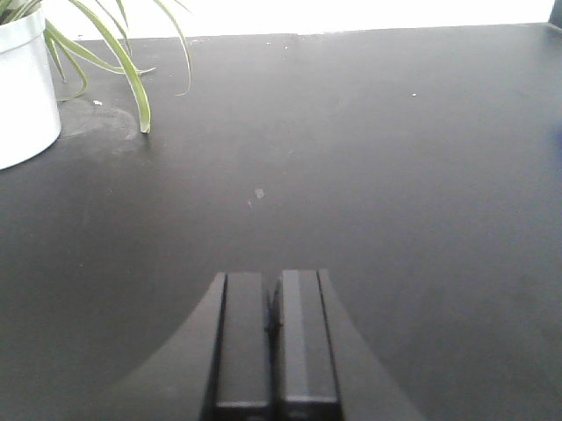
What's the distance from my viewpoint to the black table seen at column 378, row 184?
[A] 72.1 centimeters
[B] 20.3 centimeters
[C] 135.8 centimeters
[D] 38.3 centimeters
[D] 38.3 centimeters
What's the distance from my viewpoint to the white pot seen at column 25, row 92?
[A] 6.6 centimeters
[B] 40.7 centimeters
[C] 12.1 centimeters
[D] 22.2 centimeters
[B] 40.7 centimeters
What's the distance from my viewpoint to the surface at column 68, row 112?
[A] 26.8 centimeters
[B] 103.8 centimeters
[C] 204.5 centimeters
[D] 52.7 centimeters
[D] 52.7 centimeters
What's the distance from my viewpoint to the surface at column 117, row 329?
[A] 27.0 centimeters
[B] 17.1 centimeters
[A] 27.0 centimeters
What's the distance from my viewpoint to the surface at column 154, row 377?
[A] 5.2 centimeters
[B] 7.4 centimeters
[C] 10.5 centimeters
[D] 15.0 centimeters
[B] 7.4 centimeters
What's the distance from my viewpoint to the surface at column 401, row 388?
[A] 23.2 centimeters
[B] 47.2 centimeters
[A] 23.2 centimeters
